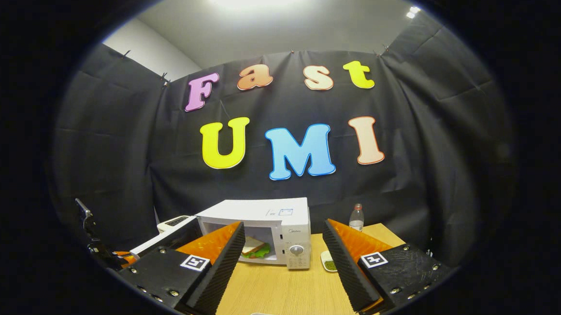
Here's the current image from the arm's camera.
- What's the range from the camera to the spot at (217, 177)?
A: 0.329 m
B: 0.818 m
C: 0.519 m
D: 0.209 m
- B: 0.818 m
- Looking at this photo, what's the depth of the spot at (199, 159)?
A: 0.828 m
B: 0.407 m
C: 0.200 m
- A: 0.828 m
- Give me the range from the camera to the spot at (272, 269).
A: 0.407 m
B: 1.488 m
C: 0.627 m
D: 0.966 m
- A: 0.407 m
- For this image, is the spot at (389, 132) less than 0.41 m away from the camera?
A: No
B: Yes
- A: No
- Need depth of the spot at (323, 123) from the camera.
A: 0.785 m
B: 0.491 m
C: 2.006 m
D: 1.254 m
- A: 0.785 m
- For this image, determine the depth of the spot at (308, 190).
A: 0.764 m
B: 1.148 m
- A: 0.764 m
- distance camera the spot at (250, 102)
A: 0.534 m
B: 0.839 m
- B: 0.839 m
- Straight-line distance, the spot at (323, 123) to the spot at (217, 177)?
A: 0.679 m
B: 1.399 m
- A: 0.679 m
